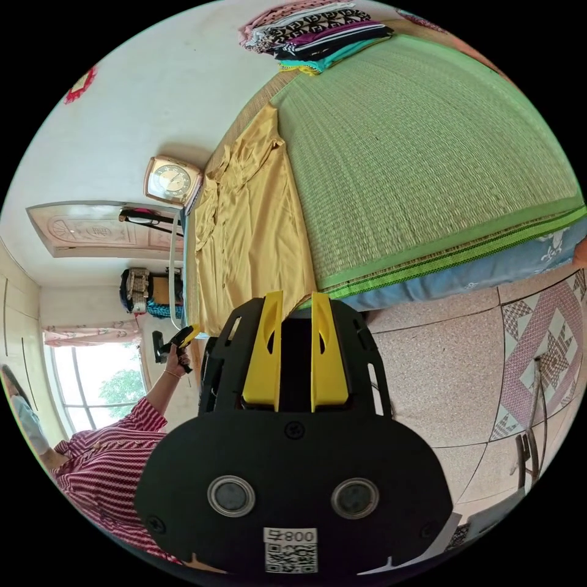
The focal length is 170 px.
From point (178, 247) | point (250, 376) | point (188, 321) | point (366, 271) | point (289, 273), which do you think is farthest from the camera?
point (178, 247)

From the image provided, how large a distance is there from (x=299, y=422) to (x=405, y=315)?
0.73 metres

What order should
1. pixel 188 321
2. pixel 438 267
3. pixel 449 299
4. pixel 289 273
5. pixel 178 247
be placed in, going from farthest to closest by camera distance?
1. pixel 178 247
2. pixel 188 321
3. pixel 449 299
4. pixel 289 273
5. pixel 438 267

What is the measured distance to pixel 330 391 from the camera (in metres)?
0.06

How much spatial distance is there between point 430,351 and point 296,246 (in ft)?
2.23

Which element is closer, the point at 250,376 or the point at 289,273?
the point at 250,376

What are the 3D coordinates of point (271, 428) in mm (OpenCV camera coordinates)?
(-8, 41, 44)

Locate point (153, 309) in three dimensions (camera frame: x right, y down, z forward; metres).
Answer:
(-1.947, 0.159, 1.871)

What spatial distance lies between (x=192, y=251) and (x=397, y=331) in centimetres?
109.9

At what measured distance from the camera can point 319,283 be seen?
0.24 meters

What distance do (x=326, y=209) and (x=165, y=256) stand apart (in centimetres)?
225.0

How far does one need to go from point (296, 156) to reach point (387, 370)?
84.4 centimetres

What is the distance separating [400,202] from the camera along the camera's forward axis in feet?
0.54

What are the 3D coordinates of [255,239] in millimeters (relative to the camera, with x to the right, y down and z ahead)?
(-91, -131, 363)

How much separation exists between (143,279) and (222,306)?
2068 millimetres

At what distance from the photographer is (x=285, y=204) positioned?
0.30 m

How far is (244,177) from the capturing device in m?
0.43

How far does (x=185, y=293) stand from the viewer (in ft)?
3.04

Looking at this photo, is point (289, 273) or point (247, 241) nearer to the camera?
point (289, 273)

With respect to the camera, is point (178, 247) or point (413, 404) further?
point (178, 247)

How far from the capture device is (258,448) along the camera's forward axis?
3.9 cm

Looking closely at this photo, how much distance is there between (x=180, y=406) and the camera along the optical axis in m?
2.07

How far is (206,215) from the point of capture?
2.181 feet
